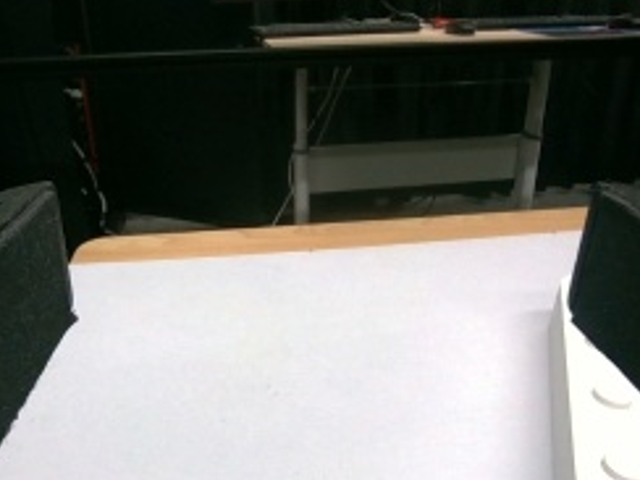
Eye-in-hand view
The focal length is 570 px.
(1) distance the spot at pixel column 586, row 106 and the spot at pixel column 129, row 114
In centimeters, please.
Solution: Approximately 184 cm
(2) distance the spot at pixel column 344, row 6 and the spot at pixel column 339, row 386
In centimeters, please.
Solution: Approximately 165 cm
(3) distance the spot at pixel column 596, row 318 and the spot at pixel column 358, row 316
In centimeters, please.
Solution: Approximately 27 cm
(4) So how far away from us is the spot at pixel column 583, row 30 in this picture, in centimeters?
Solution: Approximately 142 cm
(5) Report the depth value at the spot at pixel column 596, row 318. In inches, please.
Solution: Approximately 4 in
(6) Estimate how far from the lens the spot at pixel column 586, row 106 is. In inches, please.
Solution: Approximately 96 in
